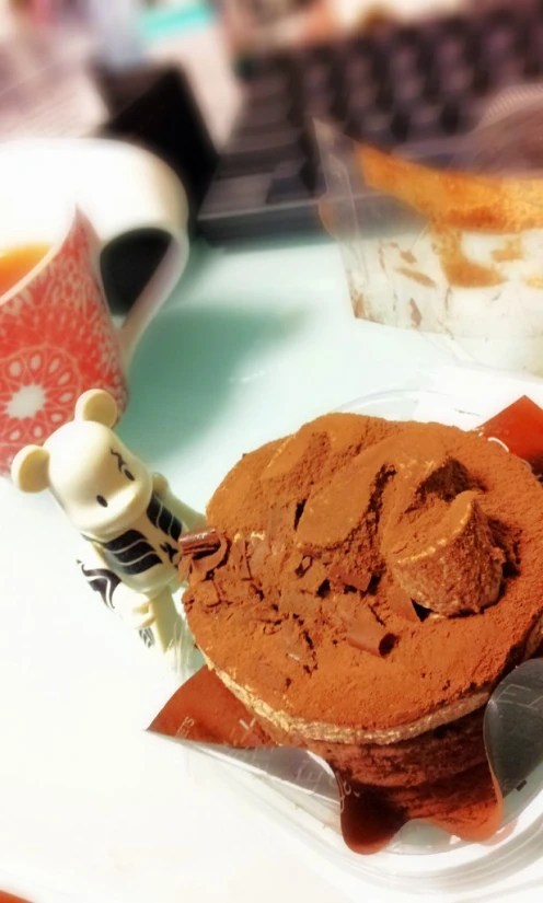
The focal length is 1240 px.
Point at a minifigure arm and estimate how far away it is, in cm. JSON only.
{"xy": [114, 588], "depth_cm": 28.1}
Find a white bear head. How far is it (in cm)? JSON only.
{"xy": [88, 470], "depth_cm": 25.7}
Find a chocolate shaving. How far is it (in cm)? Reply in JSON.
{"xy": [200, 553], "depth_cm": 26.1}
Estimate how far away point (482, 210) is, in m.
0.323
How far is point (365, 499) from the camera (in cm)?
24.4
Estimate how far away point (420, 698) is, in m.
0.232
